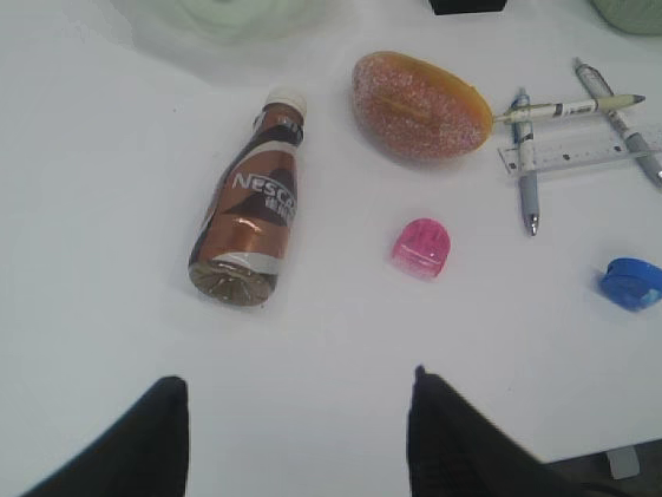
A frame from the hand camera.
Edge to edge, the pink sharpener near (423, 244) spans thirty-six millimetres.
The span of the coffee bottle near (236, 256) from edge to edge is fifty-two millimetres.
